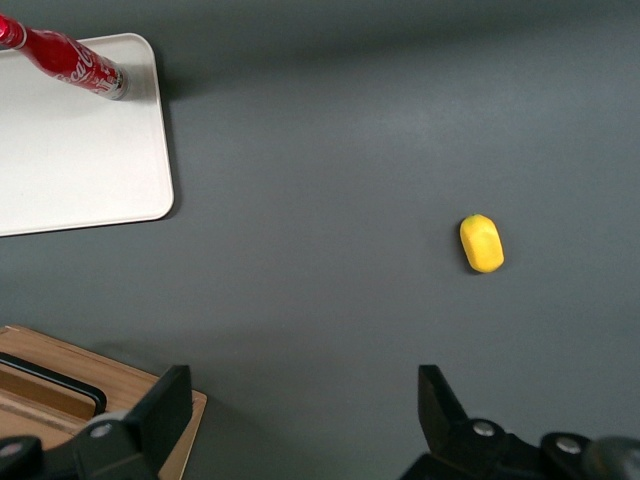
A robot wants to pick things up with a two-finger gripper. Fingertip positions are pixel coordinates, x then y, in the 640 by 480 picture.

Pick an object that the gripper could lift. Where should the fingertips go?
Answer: [[449, 252], [503, 226]]

